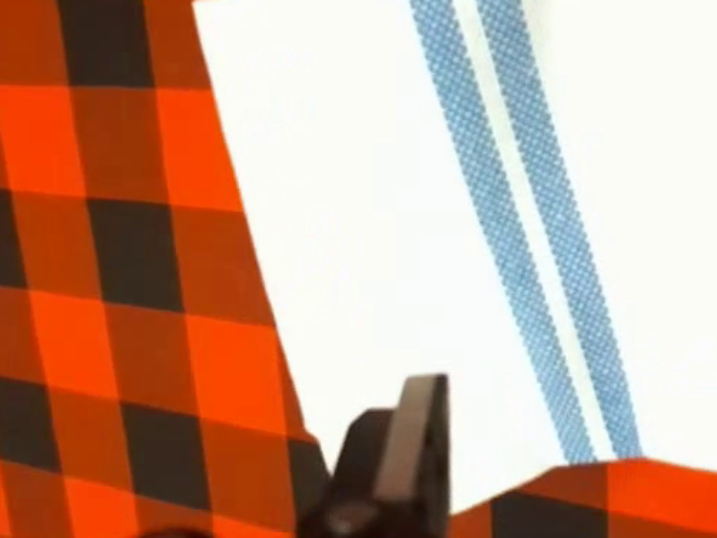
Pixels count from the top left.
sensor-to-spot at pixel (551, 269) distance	265 mm
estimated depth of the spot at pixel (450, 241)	278 mm
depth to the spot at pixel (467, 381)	289 mm
